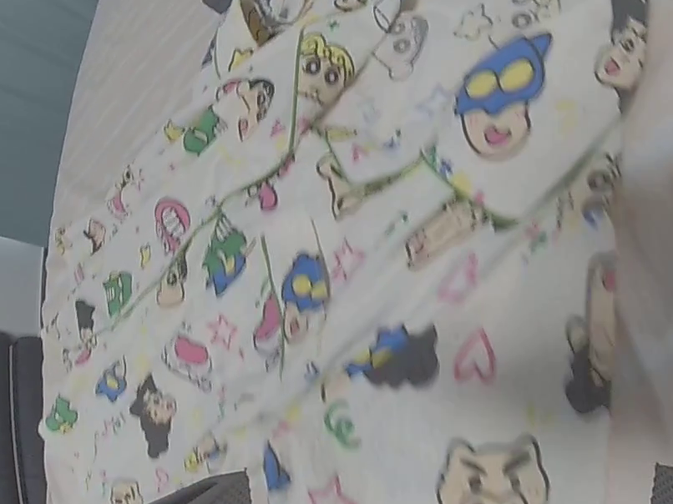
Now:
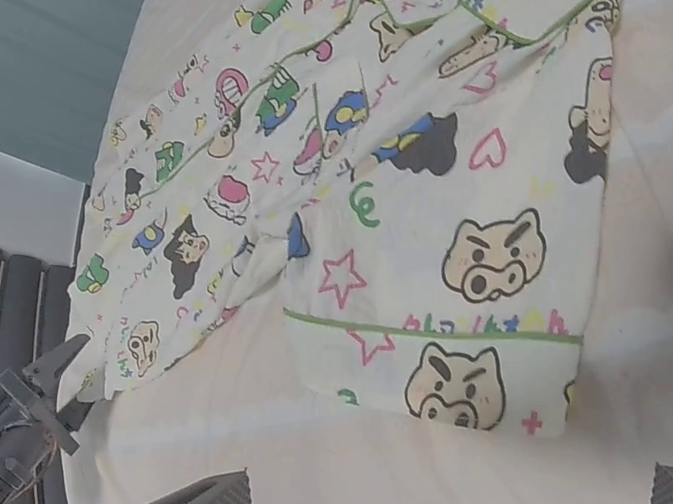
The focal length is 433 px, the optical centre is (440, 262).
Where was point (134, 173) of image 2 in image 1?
[84, 306]
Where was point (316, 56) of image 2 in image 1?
[259, 202]
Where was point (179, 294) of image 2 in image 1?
[154, 454]
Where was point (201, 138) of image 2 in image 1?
[149, 275]
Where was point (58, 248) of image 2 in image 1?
[23, 319]
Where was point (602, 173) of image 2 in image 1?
[607, 404]
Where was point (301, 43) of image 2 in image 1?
[242, 180]
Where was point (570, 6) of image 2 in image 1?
[560, 173]
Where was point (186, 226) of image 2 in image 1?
[148, 385]
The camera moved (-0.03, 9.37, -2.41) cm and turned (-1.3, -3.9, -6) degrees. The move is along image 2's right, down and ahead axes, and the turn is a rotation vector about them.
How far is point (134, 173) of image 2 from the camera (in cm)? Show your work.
In image 1: (84, 306)
Lens distortion: too large to triangulate
Estimated depth ≈ 40.2 cm
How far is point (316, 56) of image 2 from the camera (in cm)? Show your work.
In image 1: (259, 202)
Lens distortion: too large to triangulate
Estimated depth ≈ 28.6 cm
